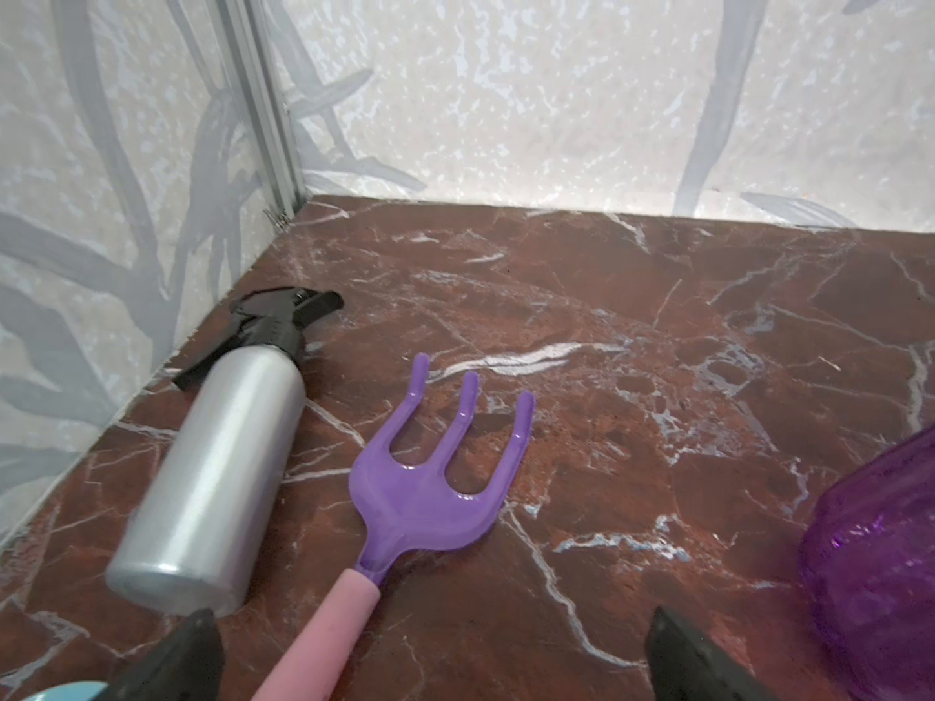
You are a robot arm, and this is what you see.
Would the pink handle have to move leftward in the picture to reach its centre? -> no
If the picture stays fixed, which way must the frame move to put the pink handle in the centre, left or right? -> left
